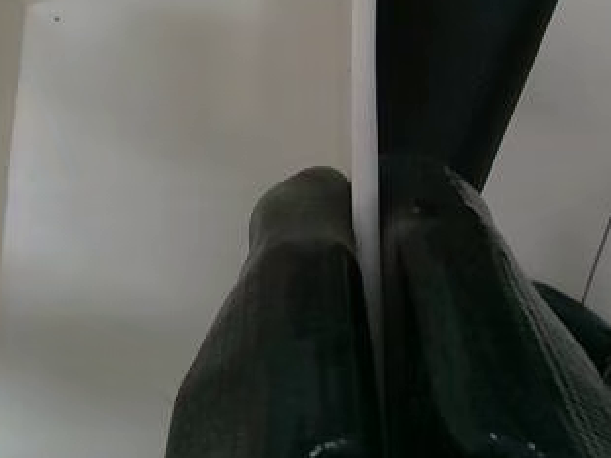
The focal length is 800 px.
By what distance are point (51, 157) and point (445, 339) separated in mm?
104

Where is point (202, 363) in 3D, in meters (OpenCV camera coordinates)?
(-0.009, 0.011, 0.071)

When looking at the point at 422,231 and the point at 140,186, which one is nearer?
the point at 422,231

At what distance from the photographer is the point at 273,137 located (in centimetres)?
14.0

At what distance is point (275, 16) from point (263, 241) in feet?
0.261

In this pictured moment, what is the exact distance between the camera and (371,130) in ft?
0.277

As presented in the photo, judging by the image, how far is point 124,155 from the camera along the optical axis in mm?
147

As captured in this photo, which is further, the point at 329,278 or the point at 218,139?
the point at 218,139

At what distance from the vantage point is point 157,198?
143mm

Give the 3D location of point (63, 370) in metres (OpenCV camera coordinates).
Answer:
(-0.041, 0.024, 0.139)

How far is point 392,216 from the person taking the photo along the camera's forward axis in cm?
7.7

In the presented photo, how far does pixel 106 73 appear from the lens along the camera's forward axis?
6.00 inches

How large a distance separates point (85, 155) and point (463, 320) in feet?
0.328

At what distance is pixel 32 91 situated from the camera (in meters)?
0.153

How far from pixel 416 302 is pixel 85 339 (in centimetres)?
8.5

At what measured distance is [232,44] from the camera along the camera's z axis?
0.485ft

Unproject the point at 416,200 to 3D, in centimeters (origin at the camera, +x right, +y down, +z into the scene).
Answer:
(1.1, -0.3, 7.7)

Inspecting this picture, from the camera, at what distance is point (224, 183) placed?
0.141m

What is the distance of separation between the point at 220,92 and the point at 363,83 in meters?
0.064
